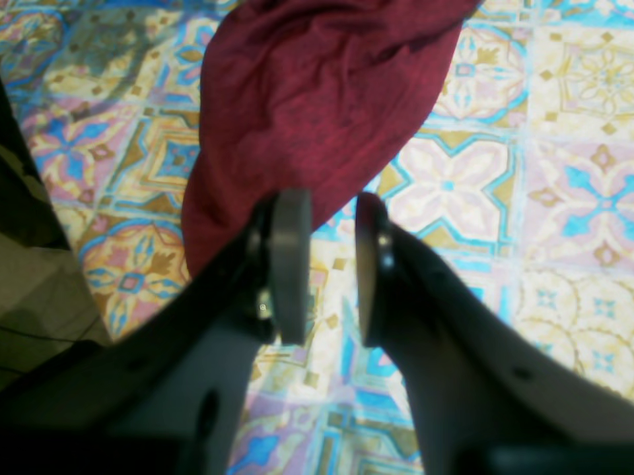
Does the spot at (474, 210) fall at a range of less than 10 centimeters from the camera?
no
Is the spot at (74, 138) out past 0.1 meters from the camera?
yes
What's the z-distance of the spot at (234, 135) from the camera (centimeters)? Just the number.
23.5
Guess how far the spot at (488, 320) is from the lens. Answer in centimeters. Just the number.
6.8
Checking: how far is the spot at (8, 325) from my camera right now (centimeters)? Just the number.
104.2
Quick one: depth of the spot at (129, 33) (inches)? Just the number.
11.6
